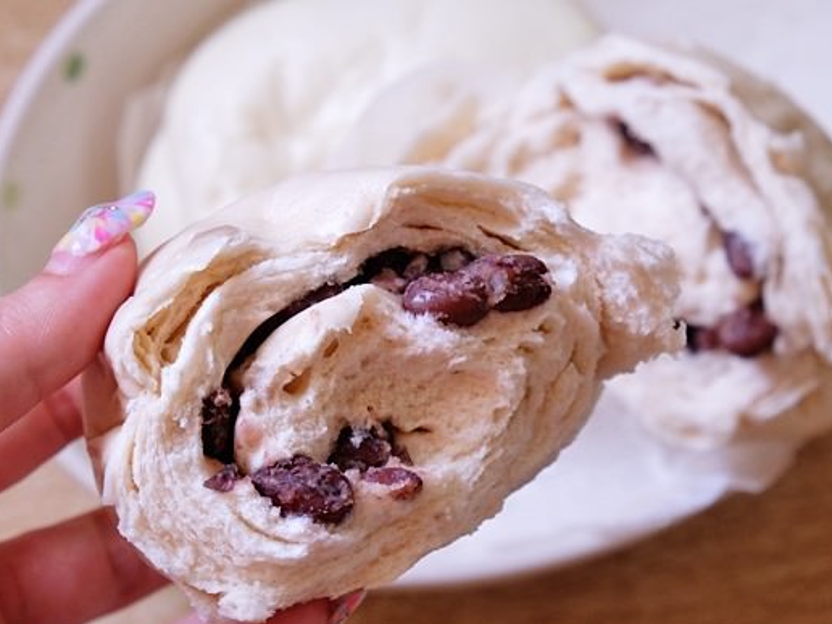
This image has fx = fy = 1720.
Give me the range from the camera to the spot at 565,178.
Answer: 36.0 cm or so.
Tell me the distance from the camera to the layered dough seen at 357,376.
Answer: 26.5 cm or so.
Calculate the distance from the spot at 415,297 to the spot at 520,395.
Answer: Roughly 2.3 cm in a straight line.
